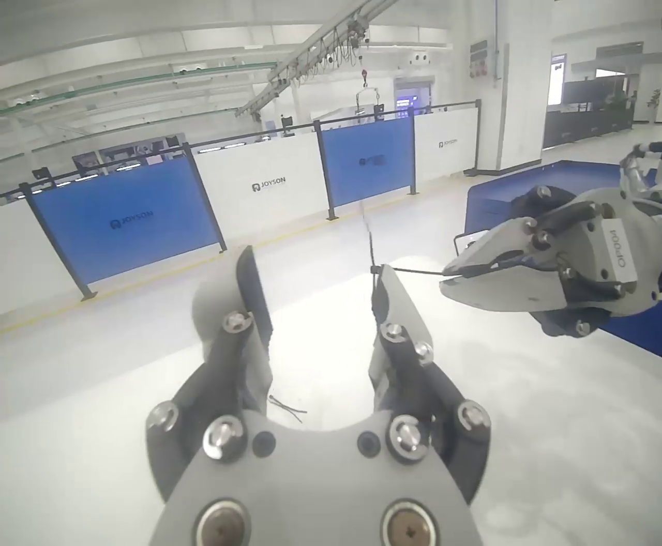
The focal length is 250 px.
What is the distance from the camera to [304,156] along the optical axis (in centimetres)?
294.5

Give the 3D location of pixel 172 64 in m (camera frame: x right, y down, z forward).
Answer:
(-2.525, -3.543, 3.937)

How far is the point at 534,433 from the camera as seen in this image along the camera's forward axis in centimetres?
25.3

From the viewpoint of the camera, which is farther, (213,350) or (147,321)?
(147,321)

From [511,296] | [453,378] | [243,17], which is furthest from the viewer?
[243,17]

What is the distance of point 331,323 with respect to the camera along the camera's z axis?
1.564 feet

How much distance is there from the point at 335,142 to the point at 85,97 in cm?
437.0

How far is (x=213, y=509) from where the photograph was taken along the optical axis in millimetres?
47

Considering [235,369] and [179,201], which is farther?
[179,201]

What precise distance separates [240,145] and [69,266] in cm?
212.7

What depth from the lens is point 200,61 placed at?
13.349ft

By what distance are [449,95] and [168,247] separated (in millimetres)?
4756

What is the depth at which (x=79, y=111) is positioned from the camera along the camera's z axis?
3776 mm

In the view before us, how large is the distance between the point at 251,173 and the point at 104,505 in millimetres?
2937

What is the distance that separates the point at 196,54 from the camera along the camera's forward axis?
396.3cm

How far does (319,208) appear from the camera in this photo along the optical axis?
128.96 inches

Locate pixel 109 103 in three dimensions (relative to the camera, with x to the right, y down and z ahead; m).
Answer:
(-3.601, -2.887, 3.906)
